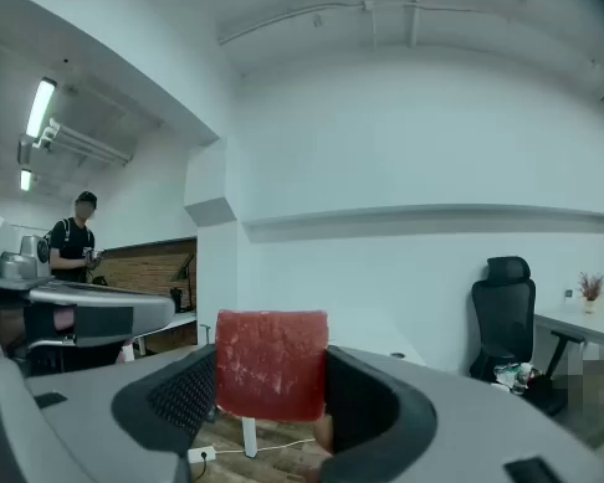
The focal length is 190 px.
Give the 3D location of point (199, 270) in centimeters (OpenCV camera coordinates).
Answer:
(-81.8, 22.6, 135.4)

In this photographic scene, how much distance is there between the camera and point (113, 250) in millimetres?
1943

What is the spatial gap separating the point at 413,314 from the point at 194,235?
70.75 inches

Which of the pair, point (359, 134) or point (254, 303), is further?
point (254, 303)

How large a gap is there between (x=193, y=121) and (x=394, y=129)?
4.611 feet

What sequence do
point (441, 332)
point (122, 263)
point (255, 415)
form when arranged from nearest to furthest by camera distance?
point (255, 415) → point (441, 332) → point (122, 263)

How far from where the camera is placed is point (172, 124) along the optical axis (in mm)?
1061

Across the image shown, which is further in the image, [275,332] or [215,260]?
[215,260]

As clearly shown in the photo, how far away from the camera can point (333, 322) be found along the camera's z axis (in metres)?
1.191

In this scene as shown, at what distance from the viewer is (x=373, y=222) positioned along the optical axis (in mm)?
1277

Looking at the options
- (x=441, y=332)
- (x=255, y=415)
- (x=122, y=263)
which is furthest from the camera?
(x=122, y=263)

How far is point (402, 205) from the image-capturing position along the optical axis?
1101mm

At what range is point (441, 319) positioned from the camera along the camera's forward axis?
1076mm

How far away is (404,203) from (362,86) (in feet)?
3.355

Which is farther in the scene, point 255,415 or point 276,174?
point 276,174

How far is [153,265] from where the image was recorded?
173.1 cm

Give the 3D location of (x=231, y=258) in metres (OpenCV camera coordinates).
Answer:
(-0.506, 0.124, 1.289)

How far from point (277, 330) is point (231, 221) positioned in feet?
4.449

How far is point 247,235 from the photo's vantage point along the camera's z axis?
1422 mm

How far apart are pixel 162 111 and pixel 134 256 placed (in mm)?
1858

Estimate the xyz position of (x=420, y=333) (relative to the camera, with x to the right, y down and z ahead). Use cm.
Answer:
(81.4, 60.1, 109.7)

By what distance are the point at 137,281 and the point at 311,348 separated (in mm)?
2684

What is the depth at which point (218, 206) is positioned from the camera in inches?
49.00
